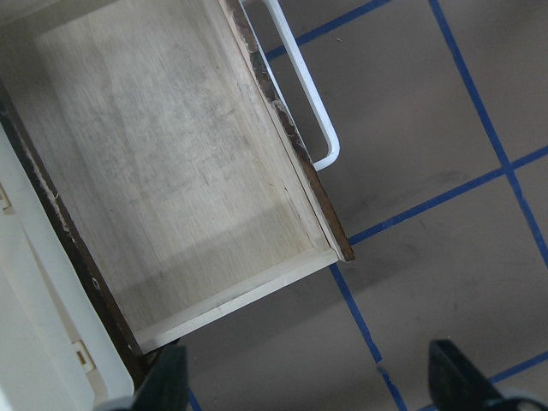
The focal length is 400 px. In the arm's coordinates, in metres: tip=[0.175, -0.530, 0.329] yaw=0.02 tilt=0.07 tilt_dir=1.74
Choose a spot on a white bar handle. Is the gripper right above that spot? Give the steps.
White bar handle: pixel (334, 147)
Where the gripper would land: (294, 268)
Offset right in the picture ~ 0.037 m
Offset up in the picture ~ 0.101 m
Picture right, in the arm's axes = (cos(yaw), sin(yaw)) = (cos(0.02), sin(0.02)) = (1.000, 0.020)
Picture up, in the arm's axes = (-sin(yaw), cos(yaw)) = (-0.020, 1.000)
Move = offset right * picture right + offset up * picture up = 0.037 * (1.000, 0.020) + 0.101 * (-0.020, 1.000) = (0.035, 0.102) m
Goal = tip + move = (0.175, -0.530) + (0.035, 0.102) = (0.210, -0.428) m
Length of the move = sqrt(0.035**2 + 0.102**2) = 0.108 m
Lined up (within 0.02 m)? 0.108 >= 0.02, so no
